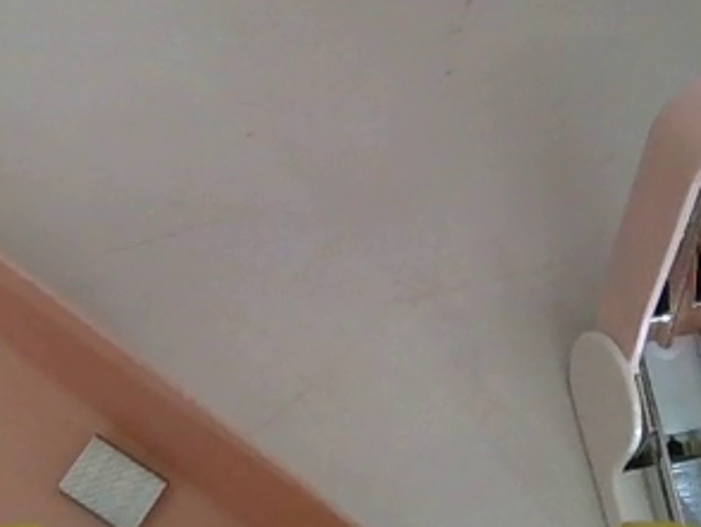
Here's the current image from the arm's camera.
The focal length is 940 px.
Query: What's the distance to the pink tray located at x=270, y=511 from the camera position?
1. 7.5cm
2. 16.3cm
Result: 2
Query: Let me check the distance from the point at x=17, y=289 to the stapler located at x=685, y=368.
1. 7.8cm
2. 12.6cm
Result: 2
Query: The point at x=17, y=289 is it farther from camera than the stapler located at x=685, y=368?
1. No
2. Yes
Result: 1
Query: Work out how far the point at x=523, y=490 is from the camera's viewpoint.
1. 10.9cm
2. 34.8cm
3. 19.5cm
Result: 3
Query: camera to the point at x=671, y=230 distance pls
1. 15.9cm
2. 9.3cm
Result: 1
Query: Where along the depth axis is the point at x=180, y=39, counting from the camera?
1. 14.1cm
2. 21.5cm
3. 9.3cm
Result: 2
Query: Estimate depth: the point at x=287, y=196.
1. 34.6cm
2. 20.7cm
3. 12.4cm
4. 57.8cm
Result: 2
Query: Looking at this photo, what's the depth of the point at x=461, y=463?
1. 19.5cm
2. 37.3cm
3. 10.2cm
Result: 1
